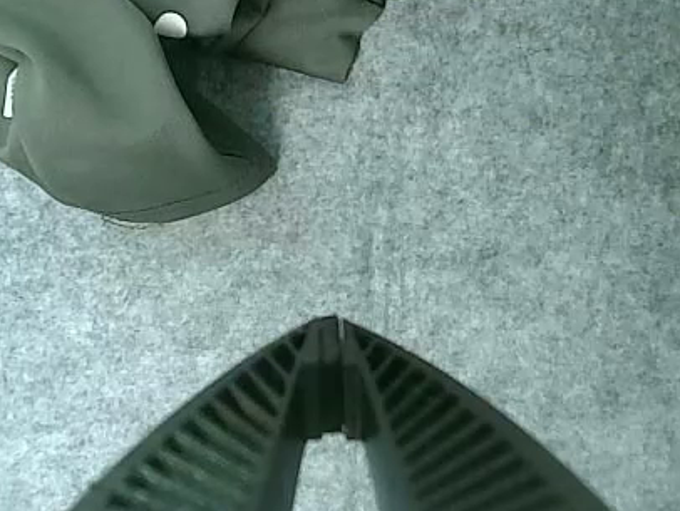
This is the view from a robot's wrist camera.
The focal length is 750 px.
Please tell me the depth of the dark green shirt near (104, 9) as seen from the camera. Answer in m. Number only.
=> 0.224
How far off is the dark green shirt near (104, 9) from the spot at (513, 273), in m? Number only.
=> 0.155
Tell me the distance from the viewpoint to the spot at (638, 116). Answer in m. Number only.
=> 0.247
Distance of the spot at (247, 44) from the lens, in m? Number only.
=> 0.259
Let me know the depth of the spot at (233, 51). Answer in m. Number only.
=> 0.264
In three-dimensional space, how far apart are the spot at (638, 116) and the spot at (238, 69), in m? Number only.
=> 0.140
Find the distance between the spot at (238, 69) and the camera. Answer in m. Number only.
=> 0.270
